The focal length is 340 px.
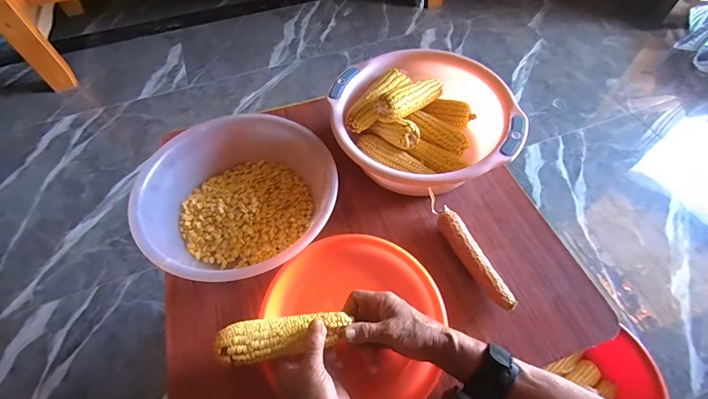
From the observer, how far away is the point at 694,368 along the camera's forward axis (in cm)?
89.4

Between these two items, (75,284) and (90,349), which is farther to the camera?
(75,284)

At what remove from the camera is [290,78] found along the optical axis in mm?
1455

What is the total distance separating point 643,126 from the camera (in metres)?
1.598

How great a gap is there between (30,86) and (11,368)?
1259mm

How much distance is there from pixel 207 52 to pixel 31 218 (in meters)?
0.941

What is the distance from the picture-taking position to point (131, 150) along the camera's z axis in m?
1.230

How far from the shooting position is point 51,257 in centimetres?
97.8

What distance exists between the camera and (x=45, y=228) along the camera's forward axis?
103.3 cm

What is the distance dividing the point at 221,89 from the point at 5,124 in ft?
2.477

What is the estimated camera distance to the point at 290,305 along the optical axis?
0.466 m

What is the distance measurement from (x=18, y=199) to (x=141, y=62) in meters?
0.760

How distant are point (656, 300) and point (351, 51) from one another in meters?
1.469

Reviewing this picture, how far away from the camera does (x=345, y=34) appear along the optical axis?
1662 mm

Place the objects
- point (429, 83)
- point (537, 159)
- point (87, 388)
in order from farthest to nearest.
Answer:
point (537, 159)
point (87, 388)
point (429, 83)

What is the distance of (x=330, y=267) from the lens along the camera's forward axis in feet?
1.614

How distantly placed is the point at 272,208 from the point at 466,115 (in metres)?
0.375

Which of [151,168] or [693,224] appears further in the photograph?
[693,224]

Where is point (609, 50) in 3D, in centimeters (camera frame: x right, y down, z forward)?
(142.6, -83.2, 191.0)

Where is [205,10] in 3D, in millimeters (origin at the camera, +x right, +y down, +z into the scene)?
(-777, -986, 1789)

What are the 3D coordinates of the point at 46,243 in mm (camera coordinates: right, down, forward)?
(-900, 129, 1005)

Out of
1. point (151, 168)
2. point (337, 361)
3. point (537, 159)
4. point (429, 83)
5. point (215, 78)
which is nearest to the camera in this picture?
point (337, 361)

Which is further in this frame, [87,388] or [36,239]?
[36,239]
